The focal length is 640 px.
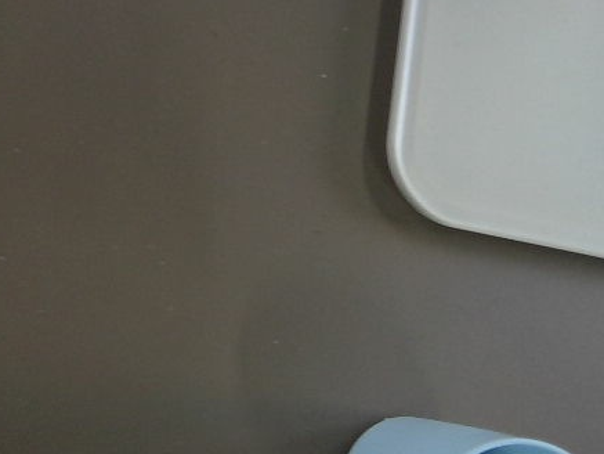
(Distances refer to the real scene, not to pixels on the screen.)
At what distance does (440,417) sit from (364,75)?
6.07 inches

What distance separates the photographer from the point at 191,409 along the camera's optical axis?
0.26m

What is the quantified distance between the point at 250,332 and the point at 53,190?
97mm

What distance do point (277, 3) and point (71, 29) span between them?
0.09 m

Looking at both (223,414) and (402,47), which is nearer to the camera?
(223,414)

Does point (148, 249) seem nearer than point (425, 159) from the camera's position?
Yes

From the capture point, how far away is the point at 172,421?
0.833 feet

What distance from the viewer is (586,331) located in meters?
0.31

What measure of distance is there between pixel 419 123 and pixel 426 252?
5.8cm

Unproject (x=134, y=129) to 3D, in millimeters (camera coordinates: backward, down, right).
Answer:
(-258, -40, -68)

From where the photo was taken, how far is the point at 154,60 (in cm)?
26.2

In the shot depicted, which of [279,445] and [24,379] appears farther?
[279,445]

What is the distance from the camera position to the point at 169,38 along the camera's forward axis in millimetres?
265

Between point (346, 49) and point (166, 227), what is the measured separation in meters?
0.11

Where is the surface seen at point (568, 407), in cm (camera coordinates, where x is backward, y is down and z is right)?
(-30.4, 8.3, 12.3)

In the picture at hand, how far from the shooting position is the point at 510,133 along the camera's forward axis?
0.999 feet

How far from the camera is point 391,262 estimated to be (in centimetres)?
28.5

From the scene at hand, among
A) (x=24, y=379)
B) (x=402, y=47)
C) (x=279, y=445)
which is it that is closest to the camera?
(x=24, y=379)

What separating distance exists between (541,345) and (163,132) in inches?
7.69

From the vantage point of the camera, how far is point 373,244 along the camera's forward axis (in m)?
0.28

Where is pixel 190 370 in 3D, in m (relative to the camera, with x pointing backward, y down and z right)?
(-0.257, 0.057, -0.045)

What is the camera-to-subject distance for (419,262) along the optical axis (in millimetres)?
288

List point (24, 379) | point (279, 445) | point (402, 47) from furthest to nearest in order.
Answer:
point (402, 47), point (279, 445), point (24, 379)
